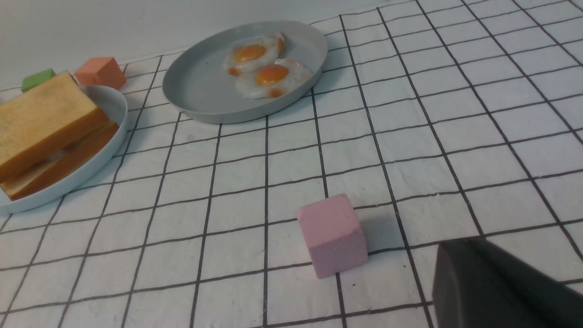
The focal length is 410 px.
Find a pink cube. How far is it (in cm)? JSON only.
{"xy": [332, 233], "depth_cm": 24.7}
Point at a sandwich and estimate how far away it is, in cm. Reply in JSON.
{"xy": [46, 123], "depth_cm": 39.4}
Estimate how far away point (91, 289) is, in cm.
30.1
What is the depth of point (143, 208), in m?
0.350
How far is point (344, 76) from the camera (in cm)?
43.2
